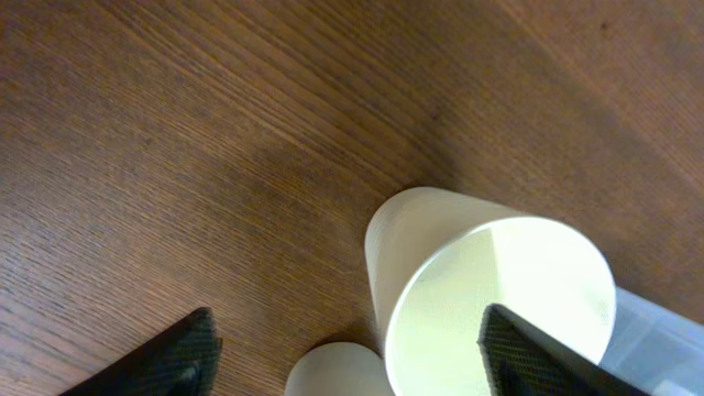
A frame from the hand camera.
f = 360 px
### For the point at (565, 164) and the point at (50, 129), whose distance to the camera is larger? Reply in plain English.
Looking at the point at (565, 164) and the point at (50, 129), the one further back is the point at (565, 164).

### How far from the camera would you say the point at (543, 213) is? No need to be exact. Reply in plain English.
From where the picture was taken, the point at (543, 213) is about 20 cm away.

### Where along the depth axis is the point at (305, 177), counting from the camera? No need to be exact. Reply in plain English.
The estimated depth of the point at (305, 177) from the camera is 18 cm.

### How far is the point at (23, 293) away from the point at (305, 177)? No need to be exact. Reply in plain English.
From the point at (23, 293) to the point at (305, 177) it is 14 cm.

